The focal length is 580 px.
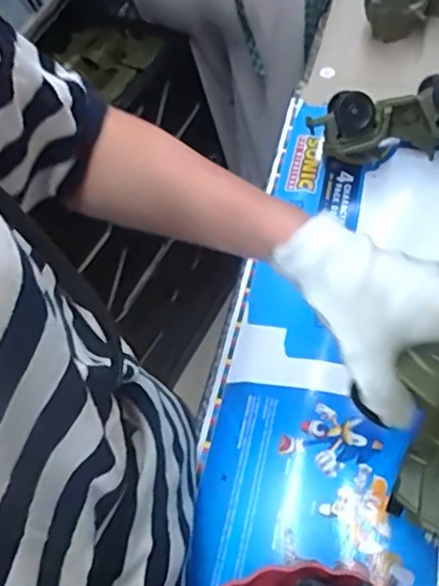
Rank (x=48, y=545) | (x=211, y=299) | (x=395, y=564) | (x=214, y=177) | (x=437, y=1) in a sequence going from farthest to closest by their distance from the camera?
(x=211, y=299), (x=437, y=1), (x=395, y=564), (x=214, y=177), (x=48, y=545)

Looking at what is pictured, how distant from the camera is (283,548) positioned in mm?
496

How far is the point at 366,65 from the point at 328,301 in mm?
560

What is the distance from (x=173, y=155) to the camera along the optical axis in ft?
1.31

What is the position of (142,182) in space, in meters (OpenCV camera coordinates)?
(-0.049, -0.075, 0.398)

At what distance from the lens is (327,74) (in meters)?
0.77

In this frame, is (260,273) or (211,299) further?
(211,299)

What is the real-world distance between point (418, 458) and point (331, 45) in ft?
2.00

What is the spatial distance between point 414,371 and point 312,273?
88 mm

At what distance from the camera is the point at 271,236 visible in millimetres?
367

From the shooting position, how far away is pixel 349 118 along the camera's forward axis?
62.0 centimetres

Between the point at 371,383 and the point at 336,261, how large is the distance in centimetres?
7.7

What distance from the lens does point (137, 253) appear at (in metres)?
1.07

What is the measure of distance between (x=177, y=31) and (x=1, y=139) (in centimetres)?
69.9

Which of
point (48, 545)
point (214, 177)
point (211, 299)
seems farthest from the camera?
point (211, 299)

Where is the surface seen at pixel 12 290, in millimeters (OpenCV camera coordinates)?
(-73, -2, 228)

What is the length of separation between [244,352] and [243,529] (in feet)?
0.52

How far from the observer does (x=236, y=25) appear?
0.81m

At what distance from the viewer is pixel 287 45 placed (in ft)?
2.79

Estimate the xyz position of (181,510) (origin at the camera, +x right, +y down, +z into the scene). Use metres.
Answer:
(-0.022, 0.146, 0.426)

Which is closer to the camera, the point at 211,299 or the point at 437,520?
the point at 437,520

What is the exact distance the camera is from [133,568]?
360 millimetres

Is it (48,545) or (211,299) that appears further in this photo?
(211,299)
